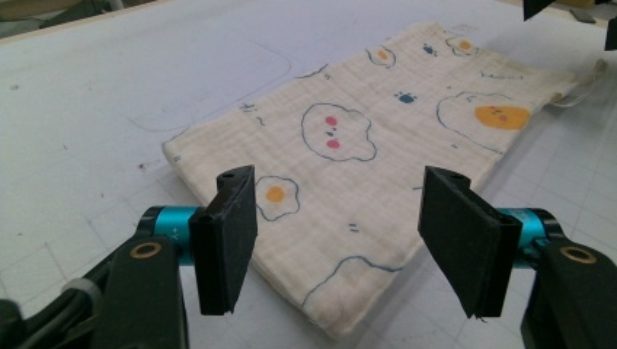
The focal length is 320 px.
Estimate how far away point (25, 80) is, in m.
0.253
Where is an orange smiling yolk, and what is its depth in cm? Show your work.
Pixel: (498, 117)
Edges: (476, 117), (528, 117)
Span in pixels = 528 - 476 = 52 px
Actual span: about 3.5 cm
Distance = focal length * actual span / span in pixels = 320 * 3.5 / 52 = 21.5 cm
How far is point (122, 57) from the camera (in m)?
0.285
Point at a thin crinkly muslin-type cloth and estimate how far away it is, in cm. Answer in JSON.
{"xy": [425, 102], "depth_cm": 23.3}
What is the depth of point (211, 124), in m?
0.181
